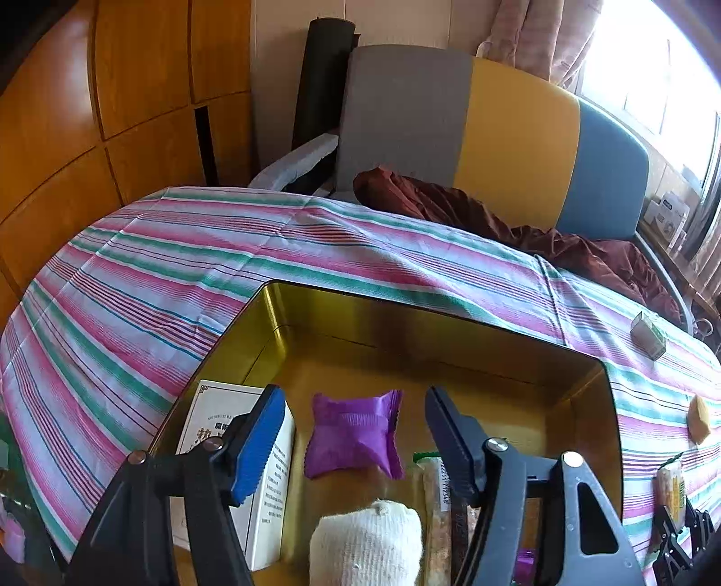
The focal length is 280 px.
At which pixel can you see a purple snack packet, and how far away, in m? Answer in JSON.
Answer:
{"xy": [353, 435], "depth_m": 0.142}

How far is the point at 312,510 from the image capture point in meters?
0.136

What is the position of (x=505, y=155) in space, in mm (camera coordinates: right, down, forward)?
(450, -473, 632)

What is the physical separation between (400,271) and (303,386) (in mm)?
147

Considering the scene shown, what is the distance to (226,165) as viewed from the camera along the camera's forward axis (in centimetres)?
89.6

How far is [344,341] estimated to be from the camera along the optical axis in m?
0.222

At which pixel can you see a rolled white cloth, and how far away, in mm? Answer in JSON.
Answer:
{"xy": [367, 546], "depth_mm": 90}

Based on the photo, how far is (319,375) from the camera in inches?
7.95

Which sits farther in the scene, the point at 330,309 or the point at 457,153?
the point at 457,153

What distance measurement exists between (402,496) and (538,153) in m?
0.907

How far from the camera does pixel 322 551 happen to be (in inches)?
3.60

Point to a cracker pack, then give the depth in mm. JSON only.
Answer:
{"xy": [432, 496], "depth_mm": 126}

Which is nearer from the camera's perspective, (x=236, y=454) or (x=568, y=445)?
(x=236, y=454)

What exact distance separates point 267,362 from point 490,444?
6.84 inches

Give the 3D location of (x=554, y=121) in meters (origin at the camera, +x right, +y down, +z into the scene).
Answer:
(0.599, -0.578, 0.511)

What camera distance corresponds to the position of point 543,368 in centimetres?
17.4

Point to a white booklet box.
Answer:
(275,457)

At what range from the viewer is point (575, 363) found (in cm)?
15.8

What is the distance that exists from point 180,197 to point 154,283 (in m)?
0.253

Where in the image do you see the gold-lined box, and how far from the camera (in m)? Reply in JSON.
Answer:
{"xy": [405, 325], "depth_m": 0.192}

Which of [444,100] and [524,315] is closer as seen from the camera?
[524,315]

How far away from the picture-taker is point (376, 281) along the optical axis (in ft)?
0.879
